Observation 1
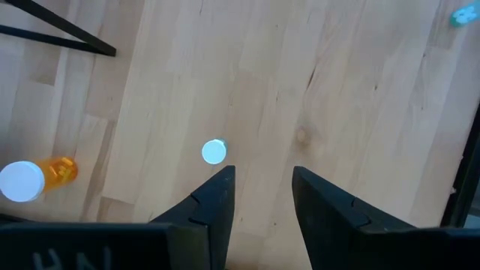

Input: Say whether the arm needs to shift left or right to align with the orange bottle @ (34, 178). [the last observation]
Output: Left
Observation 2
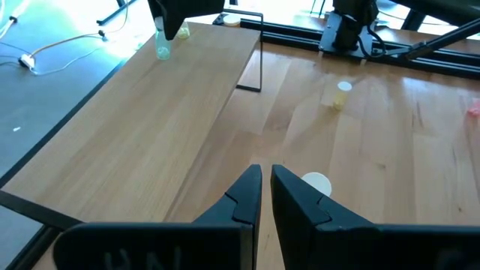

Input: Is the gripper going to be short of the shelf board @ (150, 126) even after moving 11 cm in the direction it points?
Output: Yes
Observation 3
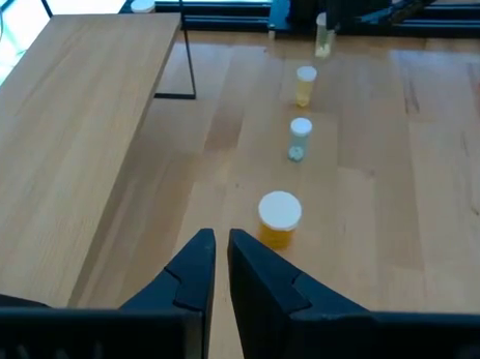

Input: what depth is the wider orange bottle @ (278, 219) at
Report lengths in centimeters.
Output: About 35.3 cm
